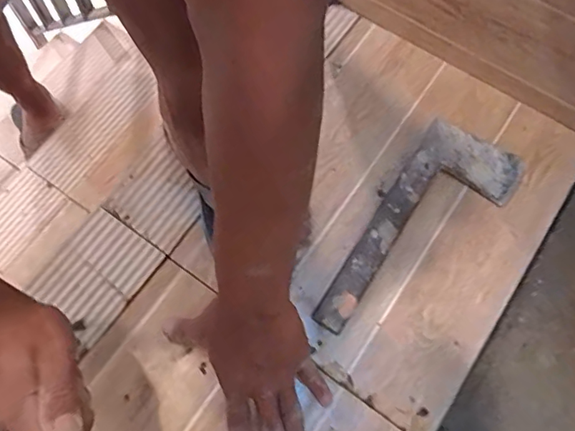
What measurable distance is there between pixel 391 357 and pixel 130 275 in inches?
11.25

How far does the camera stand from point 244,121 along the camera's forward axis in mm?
298

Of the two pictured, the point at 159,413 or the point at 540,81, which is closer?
the point at 159,413

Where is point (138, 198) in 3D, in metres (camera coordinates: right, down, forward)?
(-0.168, -0.019, 0.561)

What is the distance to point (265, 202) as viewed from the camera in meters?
0.328

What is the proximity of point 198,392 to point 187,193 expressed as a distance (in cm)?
21.3

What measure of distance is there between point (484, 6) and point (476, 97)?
11.8cm

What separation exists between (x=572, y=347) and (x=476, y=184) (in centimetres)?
20.4

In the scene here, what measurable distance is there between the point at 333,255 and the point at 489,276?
0.170 metres

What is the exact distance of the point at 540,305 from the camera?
1.897 ft

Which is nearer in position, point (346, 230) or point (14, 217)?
point (346, 230)

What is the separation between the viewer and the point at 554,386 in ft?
1.789

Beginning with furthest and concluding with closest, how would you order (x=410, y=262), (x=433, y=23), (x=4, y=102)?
(x=4, y=102) > (x=433, y=23) > (x=410, y=262)

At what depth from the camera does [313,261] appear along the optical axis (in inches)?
21.05

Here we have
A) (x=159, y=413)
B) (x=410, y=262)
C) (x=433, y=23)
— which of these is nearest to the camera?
(x=159, y=413)

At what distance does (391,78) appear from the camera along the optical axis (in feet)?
2.058

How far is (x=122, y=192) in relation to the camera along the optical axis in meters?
0.560

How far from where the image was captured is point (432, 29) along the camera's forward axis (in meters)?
0.602

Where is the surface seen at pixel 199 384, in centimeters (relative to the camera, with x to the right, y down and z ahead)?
(-8.8, 16.8, 49.8)

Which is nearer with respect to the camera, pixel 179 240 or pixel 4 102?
pixel 179 240

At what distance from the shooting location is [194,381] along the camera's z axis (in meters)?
0.499

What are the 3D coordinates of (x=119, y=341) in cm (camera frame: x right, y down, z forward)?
(-17.0, 12.8, 50.2)

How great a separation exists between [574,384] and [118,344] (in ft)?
1.573
